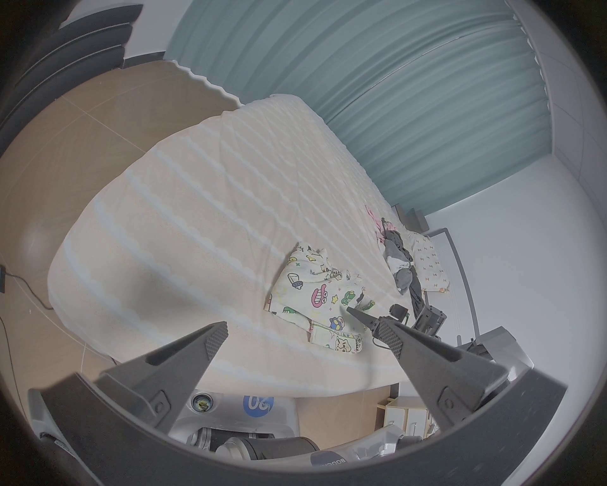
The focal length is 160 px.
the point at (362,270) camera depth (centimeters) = 58.5
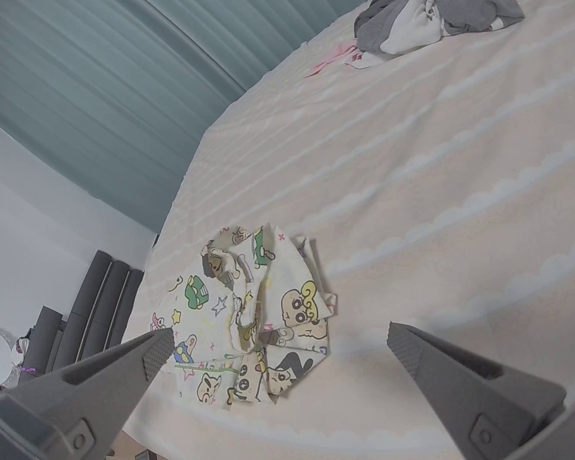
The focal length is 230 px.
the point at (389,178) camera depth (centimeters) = 23.4
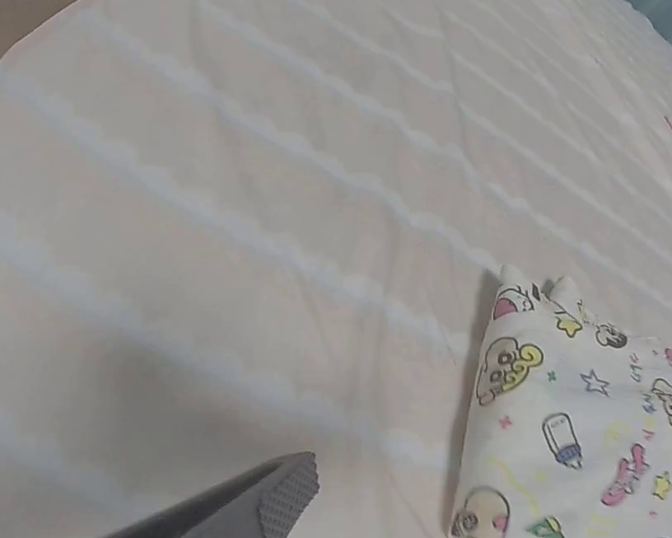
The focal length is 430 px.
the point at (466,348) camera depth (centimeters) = 27.9
